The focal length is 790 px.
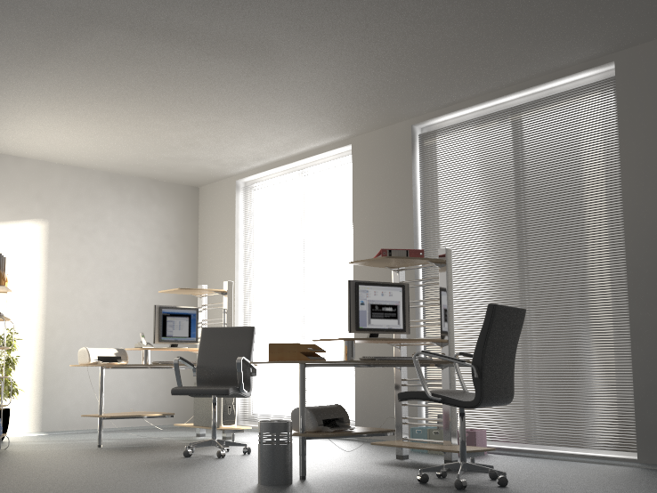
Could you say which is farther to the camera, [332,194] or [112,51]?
[332,194]

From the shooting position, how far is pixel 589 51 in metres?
5.90

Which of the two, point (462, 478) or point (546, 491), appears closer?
point (546, 491)

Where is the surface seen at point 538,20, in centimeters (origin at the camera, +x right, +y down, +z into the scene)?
(140, -151, 538)

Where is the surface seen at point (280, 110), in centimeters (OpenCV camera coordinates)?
(-43, -122, 713)

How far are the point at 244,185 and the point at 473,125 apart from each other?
3.45 metres

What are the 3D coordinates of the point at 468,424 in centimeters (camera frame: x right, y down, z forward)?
(118, 150, 666)

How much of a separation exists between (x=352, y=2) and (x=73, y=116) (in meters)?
3.29

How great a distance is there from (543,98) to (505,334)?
2535 mm

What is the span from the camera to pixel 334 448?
6829 millimetres

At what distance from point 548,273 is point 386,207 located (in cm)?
184

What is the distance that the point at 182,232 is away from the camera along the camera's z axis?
9.78 m

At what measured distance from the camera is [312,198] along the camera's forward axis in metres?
8.65

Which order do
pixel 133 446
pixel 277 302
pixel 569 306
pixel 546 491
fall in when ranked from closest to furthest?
pixel 546 491
pixel 569 306
pixel 133 446
pixel 277 302

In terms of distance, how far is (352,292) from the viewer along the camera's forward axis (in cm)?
562

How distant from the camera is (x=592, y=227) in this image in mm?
6011

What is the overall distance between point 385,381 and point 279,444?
280 cm

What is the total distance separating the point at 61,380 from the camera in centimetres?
851

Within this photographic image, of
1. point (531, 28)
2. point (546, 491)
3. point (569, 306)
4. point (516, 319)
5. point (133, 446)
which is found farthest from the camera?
point (133, 446)

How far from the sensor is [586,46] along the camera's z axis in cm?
582

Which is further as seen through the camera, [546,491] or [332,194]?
[332,194]

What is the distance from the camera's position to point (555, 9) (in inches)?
205

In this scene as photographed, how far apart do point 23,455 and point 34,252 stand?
2.84 m
